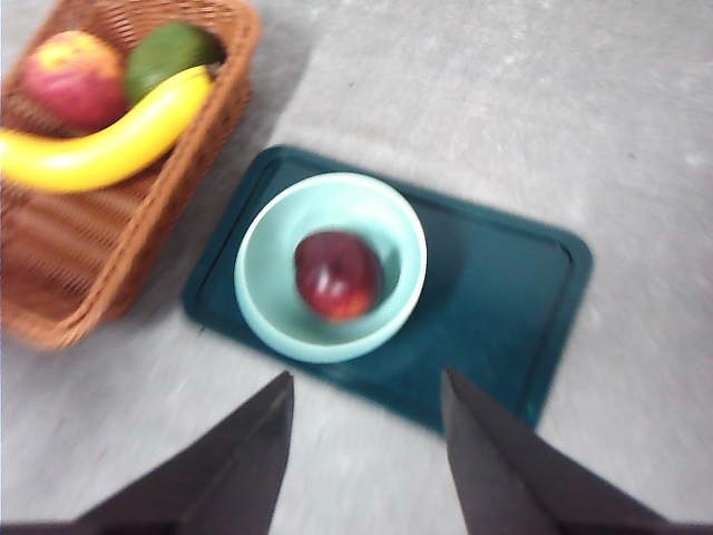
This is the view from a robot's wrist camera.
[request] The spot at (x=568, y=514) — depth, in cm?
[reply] 6.7 centimetres.
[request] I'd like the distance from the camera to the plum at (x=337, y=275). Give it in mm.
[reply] 308 millimetres.
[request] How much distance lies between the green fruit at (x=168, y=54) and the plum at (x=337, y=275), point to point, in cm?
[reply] 22.1 centimetres.
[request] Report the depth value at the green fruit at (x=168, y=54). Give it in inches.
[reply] 14.9 inches.
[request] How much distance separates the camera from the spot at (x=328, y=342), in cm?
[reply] 31.5 centimetres.
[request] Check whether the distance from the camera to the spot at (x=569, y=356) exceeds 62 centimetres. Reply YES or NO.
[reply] NO.
